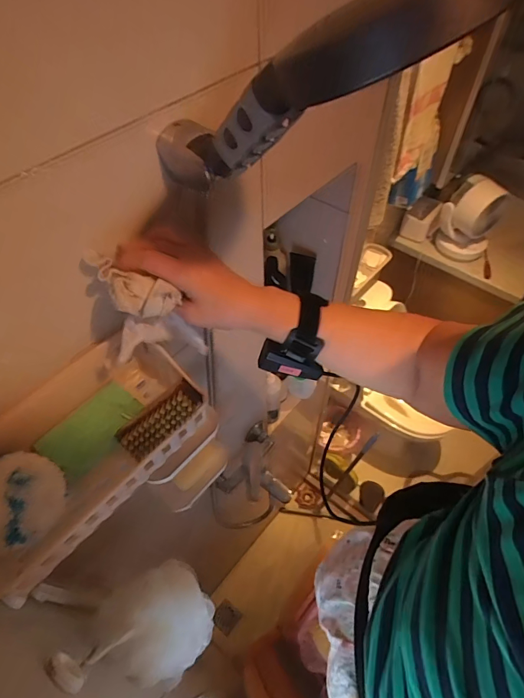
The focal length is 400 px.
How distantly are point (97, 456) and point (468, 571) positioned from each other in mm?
365

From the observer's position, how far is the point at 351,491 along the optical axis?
6.037ft

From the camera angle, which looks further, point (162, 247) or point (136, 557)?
point (136, 557)

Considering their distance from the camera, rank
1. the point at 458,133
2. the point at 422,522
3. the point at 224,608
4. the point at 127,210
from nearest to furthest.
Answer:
the point at 422,522, the point at 127,210, the point at 458,133, the point at 224,608

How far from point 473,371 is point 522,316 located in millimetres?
45

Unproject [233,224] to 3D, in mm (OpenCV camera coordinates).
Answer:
(-36, -153, 508)

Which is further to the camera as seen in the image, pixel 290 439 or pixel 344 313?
pixel 290 439

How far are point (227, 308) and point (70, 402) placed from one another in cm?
21.5

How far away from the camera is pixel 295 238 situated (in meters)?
0.876

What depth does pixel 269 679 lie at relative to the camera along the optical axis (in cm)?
97.9

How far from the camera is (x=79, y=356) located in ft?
1.439

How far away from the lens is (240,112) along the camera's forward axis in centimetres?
30.0

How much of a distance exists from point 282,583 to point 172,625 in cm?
141.8

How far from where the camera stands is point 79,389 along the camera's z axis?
1.475 ft

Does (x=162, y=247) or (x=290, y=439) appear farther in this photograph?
(x=290, y=439)

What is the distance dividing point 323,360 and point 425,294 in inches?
55.21

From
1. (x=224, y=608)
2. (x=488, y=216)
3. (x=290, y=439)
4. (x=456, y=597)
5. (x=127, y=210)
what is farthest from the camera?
(x=290, y=439)

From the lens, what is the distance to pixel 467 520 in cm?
24.9

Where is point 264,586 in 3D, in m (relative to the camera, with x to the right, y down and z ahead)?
(0.009, 1.065, 1.727)

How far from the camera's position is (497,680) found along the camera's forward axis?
18.7cm

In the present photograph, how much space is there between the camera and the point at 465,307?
1599 millimetres

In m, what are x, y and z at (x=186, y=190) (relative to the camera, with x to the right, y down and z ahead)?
(-0.077, -0.157, 0.413)

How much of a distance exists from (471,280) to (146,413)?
1.588 m
